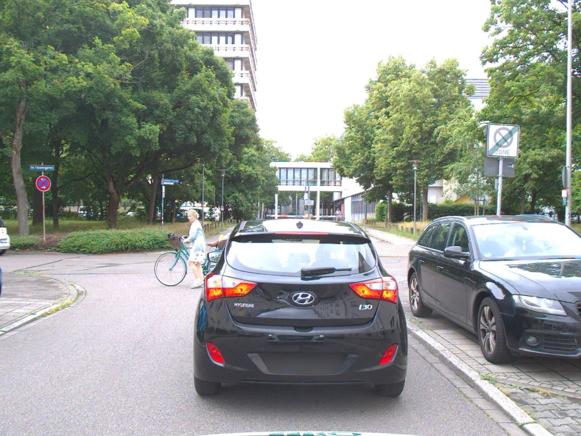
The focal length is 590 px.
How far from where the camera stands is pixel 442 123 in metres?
41.6

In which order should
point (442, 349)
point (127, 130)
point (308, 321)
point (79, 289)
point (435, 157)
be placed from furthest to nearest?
point (435, 157), point (127, 130), point (79, 289), point (442, 349), point (308, 321)

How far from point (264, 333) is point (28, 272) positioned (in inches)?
520

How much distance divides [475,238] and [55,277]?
36.1ft

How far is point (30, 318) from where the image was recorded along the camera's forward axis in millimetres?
8981

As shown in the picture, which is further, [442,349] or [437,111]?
[437,111]

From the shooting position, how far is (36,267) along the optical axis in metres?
17.1

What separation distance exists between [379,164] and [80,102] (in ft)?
80.4

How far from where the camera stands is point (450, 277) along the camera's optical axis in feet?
23.6

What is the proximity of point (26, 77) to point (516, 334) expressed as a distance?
69.2ft

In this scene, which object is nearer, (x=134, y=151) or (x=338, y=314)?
(x=338, y=314)

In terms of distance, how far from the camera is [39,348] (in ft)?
22.9

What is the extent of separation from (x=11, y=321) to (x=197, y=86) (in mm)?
21215

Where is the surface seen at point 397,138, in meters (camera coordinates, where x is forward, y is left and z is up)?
(43.68, -7.92, 5.63)

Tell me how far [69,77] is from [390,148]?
27928 millimetres

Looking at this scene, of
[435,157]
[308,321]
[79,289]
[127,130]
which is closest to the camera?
[308,321]

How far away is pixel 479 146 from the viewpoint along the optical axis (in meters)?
32.7

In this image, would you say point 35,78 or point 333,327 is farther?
point 35,78

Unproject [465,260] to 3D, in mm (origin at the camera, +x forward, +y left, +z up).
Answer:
(6762, -2008, -467)

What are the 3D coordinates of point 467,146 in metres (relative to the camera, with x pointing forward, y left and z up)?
(32.41, -9.75, 3.73)

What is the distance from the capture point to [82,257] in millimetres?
21709

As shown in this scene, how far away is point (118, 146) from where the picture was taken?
2700cm

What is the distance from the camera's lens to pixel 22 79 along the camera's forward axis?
21323mm
